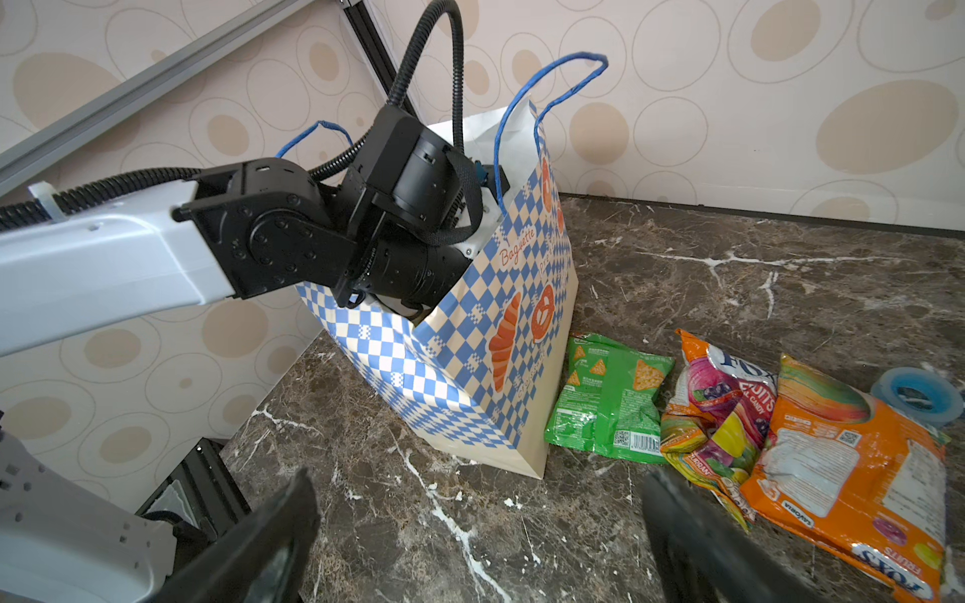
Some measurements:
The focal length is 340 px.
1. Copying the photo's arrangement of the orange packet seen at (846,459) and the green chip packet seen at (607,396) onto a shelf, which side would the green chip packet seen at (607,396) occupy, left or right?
Left
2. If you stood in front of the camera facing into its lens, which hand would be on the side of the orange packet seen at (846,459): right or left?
Left
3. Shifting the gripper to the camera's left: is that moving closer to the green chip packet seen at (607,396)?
No
